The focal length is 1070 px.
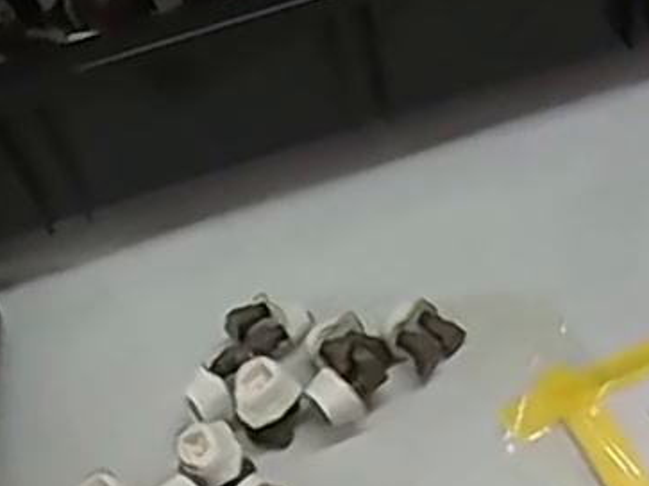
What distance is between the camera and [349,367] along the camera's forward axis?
0.38 meters

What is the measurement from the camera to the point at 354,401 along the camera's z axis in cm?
38.0

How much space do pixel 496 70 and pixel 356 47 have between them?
64 mm

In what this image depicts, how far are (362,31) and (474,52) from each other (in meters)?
0.05

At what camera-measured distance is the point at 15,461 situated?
392 mm

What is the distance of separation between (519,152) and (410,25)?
7.6cm

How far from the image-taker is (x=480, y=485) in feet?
1.25

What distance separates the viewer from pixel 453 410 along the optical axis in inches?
15.59

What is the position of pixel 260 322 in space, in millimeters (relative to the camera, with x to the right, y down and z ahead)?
(-24, 30, 416)

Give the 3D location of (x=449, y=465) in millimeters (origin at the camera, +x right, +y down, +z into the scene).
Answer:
(45, 78, 387)

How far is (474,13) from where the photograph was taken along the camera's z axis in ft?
1.54

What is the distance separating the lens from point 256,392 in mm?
388

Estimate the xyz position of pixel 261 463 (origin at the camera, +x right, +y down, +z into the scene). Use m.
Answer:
(-0.021, 0.077, 0.394)

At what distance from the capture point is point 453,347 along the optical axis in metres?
0.41

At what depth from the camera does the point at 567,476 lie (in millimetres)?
373
